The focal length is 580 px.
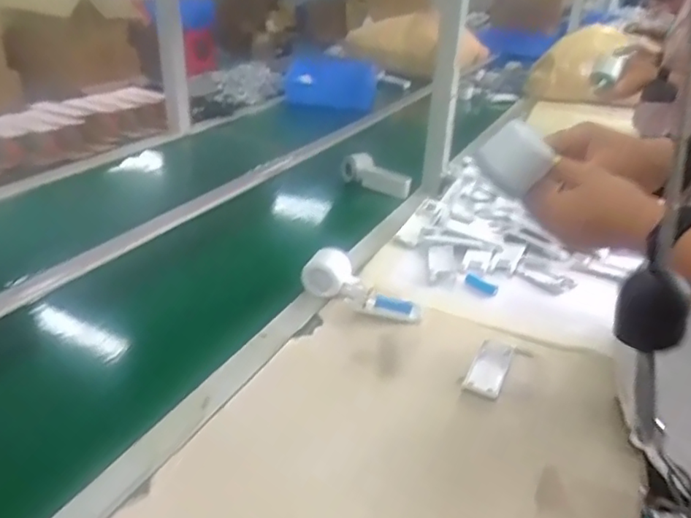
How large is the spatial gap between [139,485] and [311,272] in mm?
344

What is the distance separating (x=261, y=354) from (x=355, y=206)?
22.64 inches

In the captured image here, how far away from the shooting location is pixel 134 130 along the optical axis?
1.423 metres

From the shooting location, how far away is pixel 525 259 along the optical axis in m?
0.891

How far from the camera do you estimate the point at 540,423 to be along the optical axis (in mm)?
598

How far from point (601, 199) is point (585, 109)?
4.719ft

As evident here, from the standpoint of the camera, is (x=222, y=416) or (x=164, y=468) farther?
(x=222, y=416)

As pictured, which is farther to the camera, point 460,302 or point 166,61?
point 166,61

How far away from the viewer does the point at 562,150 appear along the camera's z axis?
0.586 metres

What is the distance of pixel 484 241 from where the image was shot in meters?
0.912

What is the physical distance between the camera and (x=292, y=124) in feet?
5.961

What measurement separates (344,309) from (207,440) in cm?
25.0

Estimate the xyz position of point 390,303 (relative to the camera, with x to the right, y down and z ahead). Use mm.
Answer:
(58, 57, 750)

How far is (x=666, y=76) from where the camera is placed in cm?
120.8

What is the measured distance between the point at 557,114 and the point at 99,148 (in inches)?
53.43

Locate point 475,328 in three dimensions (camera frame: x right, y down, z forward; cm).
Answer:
(16.4, 8.8, 73.3)

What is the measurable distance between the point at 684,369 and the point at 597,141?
0.230 metres

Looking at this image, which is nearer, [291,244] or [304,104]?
[291,244]

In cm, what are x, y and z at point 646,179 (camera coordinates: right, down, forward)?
(31.7, -8.3, 60.8)

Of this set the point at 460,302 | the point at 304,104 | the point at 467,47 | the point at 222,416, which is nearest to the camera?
the point at 222,416

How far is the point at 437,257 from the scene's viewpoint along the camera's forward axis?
2.856 feet

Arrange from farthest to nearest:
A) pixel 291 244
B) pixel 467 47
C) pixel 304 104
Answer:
pixel 467 47 → pixel 304 104 → pixel 291 244

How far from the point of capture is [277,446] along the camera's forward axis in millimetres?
566
